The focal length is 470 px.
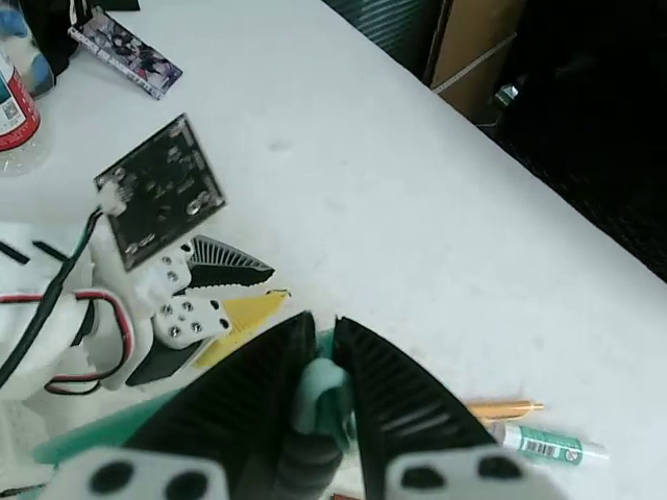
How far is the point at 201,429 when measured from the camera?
8.8cm

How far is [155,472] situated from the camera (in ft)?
0.24

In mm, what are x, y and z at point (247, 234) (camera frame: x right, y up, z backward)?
(-90, 14, -434)

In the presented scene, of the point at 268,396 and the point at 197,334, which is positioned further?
the point at 197,334

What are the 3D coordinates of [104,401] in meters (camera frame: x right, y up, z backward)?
(-0.171, -0.108, -0.336)

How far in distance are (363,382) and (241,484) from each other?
3.6 cm

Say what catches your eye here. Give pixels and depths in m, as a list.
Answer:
- printed card [126,54]: 0.495 m
- white table [417,208]: 0.487 m
- bottle [11,104]: 0.373 m

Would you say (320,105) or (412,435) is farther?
(320,105)

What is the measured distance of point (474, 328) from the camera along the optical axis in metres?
0.43

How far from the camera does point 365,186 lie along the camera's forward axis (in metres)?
0.49

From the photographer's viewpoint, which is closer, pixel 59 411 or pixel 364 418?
pixel 364 418

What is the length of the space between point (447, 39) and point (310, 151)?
924 mm

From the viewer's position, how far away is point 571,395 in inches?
16.11

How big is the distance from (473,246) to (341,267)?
141 millimetres

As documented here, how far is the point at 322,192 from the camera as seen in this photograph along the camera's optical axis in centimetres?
47.6

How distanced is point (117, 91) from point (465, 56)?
1143 millimetres

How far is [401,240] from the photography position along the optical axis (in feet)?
1.52

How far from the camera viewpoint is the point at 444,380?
395 mm
